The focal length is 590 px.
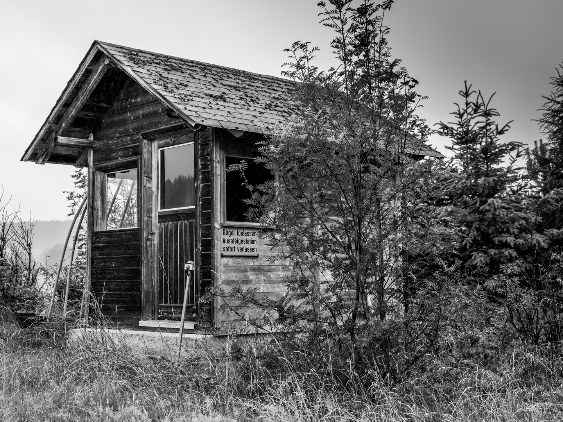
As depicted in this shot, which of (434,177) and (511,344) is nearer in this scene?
(434,177)

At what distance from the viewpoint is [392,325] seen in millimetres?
5730

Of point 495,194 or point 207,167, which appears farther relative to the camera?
point 495,194

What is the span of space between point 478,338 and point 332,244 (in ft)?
7.28

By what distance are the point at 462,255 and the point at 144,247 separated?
19.6ft

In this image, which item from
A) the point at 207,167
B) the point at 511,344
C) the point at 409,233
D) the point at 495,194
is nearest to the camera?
the point at 409,233

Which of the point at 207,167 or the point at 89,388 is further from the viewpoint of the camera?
the point at 207,167

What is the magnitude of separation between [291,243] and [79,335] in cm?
607

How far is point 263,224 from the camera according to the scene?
6197 millimetres

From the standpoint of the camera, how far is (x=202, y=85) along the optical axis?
32.4ft

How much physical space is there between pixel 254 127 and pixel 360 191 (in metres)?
3.22

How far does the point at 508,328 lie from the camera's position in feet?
24.6

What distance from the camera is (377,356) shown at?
5.95 m

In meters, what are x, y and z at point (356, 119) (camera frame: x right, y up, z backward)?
(0.77, 0.93, -6.06)

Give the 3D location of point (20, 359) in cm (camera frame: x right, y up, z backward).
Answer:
(-356, -203, -804)

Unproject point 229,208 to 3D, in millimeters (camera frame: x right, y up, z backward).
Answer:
(-814, 46, -9237)

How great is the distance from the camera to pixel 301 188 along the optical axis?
6.11 m

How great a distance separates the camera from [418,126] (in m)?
6.19

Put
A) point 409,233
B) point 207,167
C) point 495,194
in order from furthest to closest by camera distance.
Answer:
1. point 495,194
2. point 207,167
3. point 409,233

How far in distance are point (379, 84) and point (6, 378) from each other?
5581 millimetres

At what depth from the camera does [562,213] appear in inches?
461

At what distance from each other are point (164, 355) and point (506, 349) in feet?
14.5

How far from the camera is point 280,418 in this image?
16.9 feet
